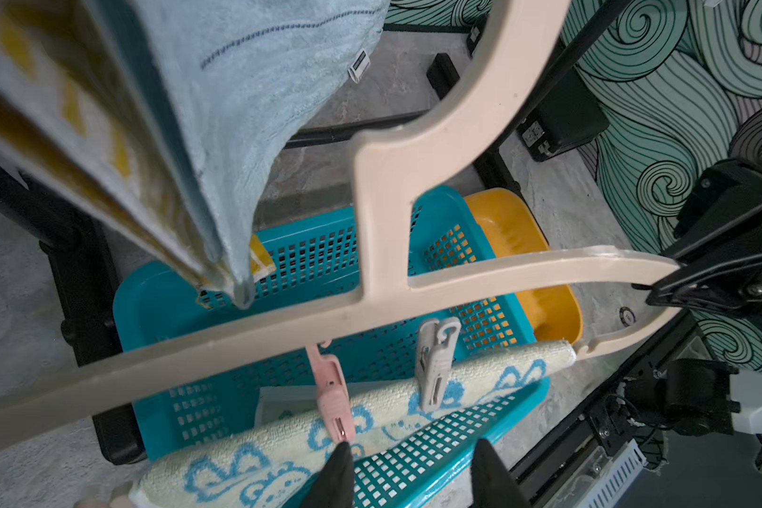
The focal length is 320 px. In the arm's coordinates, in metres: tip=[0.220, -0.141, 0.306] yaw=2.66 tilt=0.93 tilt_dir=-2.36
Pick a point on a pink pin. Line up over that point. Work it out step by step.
Pink pin: at (331, 393)
Where the gripper would land: (313, 423)
Gap right in the image ≈ -0.015 m (as if seen from straight overhead; perspective puts the point's pixel right of the landing spot)
Gap up in the image ≈ 0.018 m
Image right, in the arm's axes = (cos(yaw), sin(yaw)) = (cos(2.66), sin(2.66)) = (-0.886, 0.463)
Image up, in the arm's axes = (-sin(yaw), cos(yaw)) = (-0.463, -0.886)
Move = gap right × image right + gap up × image up = -0.015 × (-0.886, 0.463) + 0.018 × (-0.463, -0.886) = (0.005, -0.023) m
New position = tip + move = (0.220, -0.141) + (0.005, -0.023) = (0.225, -0.164) m
Distance to move = √(0.005² + (-0.023)²) = 0.024 m
Lined up before the move (within 0.02 m)? 0.024 ≥ 0.02, so no
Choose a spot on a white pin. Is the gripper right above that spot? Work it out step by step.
White pin: at (433, 364)
Where the gripper would land: (313, 423)
Gap right in the image ≈ 0.036 m
Gap up in the image ≈ 0.032 m
Image right, in the arm's axes = (cos(yaw), sin(yaw)) = (cos(2.66), sin(2.66)) = (-0.886, 0.463)
Image up, in the arm's axes = (-sin(yaw), cos(yaw)) = (-0.463, -0.886)
Move = gap right × image right + gap up × image up = 0.036 × (-0.886, 0.463) + 0.032 × (-0.463, -0.886) = (-0.047, -0.012) m
New position = tip + move = (0.220, -0.141) + (-0.047, -0.012) = (0.173, -0.153) m
Distance to move = √((-0.047)² + (-0.012)²) = 0.049 m
Lined up (within 0.02 m)? 0.049 ≥ 0.02, so no
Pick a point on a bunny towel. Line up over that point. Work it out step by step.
Bunny towel: at (240, 471)
Where the gripper would land: (313, 423)
Gap right in the image ≈ -0.054 m
Gap up in the image ≈ -0.018 m
Image right, in the arm's axes = (cos(yaw), sin(yaw)) = (cos(2.66), sin(2.66)) = (-0.886, 0.463)
Image up, in the arm's axes = (-sin(yaw), cos(yaw)) = (-0.463, -0.886)
Move = gap right × image right + gap up × image up = -0.054 × (-0.886, 0.463) + (-0.018) × (-0.463, -0.886) = (0.056, -0.009) m
New position = tip + move = (0.220, -0.141) + (0.056, -0.009) = (0.276, -0.150) m
Distance to move = √(0.056² + (-0.009)²) = 0.057 m
Lined up before the move (within 0.02 m)? 0.057 ≥ 0.02, so no
